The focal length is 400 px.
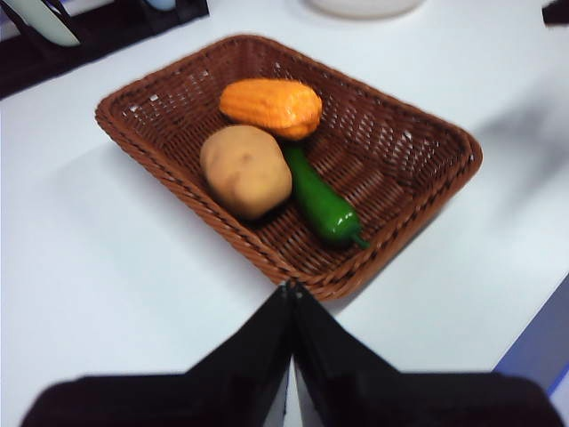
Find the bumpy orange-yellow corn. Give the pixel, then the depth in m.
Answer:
(271, 106), 0.333 m

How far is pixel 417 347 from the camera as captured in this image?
0.914 feet

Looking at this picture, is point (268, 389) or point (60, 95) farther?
point (60, 95)

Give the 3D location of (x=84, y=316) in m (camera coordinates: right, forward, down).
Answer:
(-0.156, 0.306, 0.077)

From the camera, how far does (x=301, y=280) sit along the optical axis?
24.9cm

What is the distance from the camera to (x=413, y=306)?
29.8cm

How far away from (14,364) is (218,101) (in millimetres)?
300

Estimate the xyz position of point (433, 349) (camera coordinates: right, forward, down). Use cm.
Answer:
(9.7, 27.7, 9.2)

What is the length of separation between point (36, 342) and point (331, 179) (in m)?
0.265

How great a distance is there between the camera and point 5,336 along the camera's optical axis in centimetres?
29.9

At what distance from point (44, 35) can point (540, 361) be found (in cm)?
60.3

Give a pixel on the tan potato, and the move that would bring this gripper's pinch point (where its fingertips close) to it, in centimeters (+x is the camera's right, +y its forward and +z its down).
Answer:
[246, 170], offset (-3.2, 15.8, -5.8)

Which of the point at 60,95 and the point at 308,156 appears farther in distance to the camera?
the point at 60,95

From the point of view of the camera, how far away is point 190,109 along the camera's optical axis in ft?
1.391

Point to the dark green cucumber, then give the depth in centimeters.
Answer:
(319,197), 31.2 centimeters

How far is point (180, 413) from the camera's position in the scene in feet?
0.169

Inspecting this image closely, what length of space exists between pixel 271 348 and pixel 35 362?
0.274 m

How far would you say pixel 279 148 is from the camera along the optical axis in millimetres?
322

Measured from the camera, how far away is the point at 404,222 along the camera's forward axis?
27.7 centimetres

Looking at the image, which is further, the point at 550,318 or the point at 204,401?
the point at 550,318
